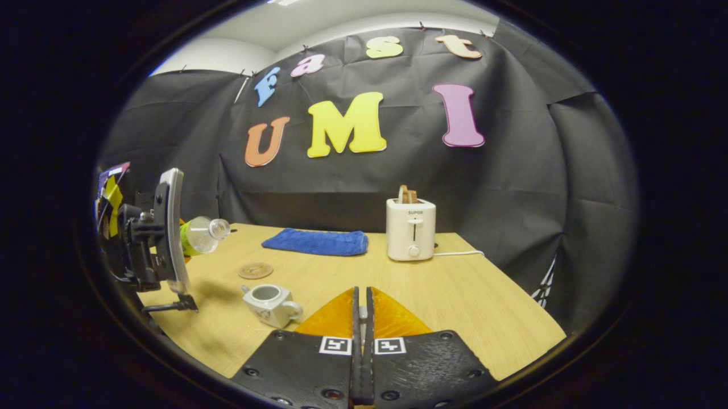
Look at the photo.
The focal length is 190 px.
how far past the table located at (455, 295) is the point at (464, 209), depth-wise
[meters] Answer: 0.335 m
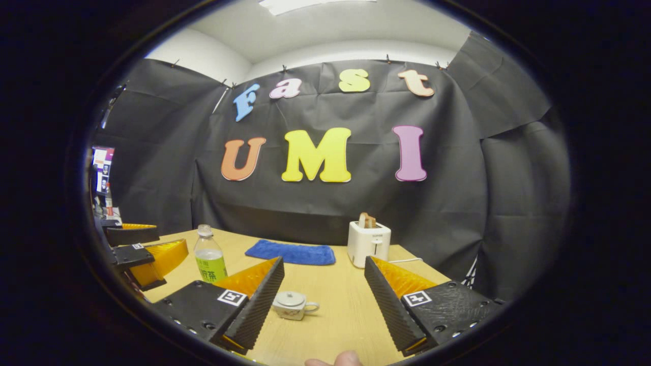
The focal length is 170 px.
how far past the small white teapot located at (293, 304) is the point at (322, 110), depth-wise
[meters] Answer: 0.632 m
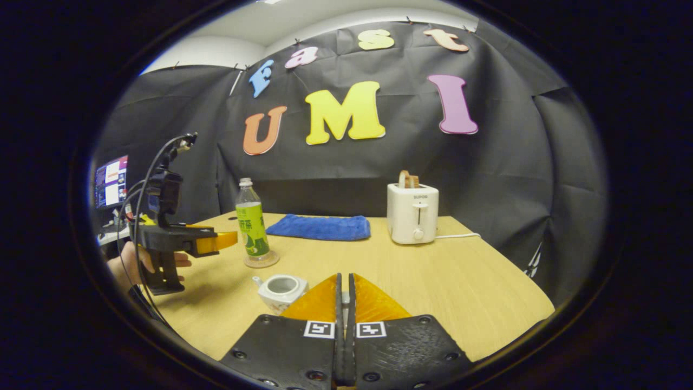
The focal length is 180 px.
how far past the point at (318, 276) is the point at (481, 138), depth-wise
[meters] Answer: 0.157 m
